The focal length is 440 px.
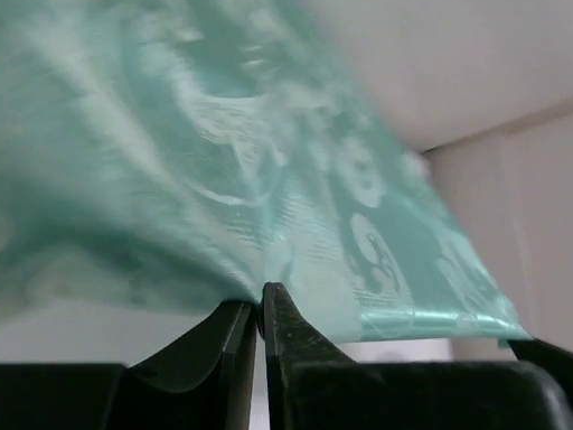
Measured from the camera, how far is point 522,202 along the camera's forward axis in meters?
0.850

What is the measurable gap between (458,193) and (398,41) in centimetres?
44.9

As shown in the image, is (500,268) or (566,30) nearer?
(566,30)

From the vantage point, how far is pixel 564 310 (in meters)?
0.777

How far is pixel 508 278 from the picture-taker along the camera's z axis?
0.843 metres

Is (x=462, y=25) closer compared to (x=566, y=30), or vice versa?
(x=462, y=25)

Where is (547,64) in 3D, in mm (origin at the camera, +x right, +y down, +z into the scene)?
(396, -228, 683)

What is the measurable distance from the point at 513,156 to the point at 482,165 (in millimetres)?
58

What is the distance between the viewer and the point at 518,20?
57.1cm

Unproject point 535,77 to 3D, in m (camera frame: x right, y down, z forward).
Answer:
(0.399, -0.219, 0.721)

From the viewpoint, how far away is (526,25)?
583 millimetres

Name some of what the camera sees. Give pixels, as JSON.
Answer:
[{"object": "green placemat", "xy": [195, 134]}]

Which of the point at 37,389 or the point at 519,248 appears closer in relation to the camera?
the point at 37,389

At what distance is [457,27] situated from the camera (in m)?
0.568

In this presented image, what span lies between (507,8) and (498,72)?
0.154 meters

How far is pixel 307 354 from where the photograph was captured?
0.270 ft

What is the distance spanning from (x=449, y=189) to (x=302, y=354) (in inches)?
36.65

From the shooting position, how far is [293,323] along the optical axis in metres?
0.101
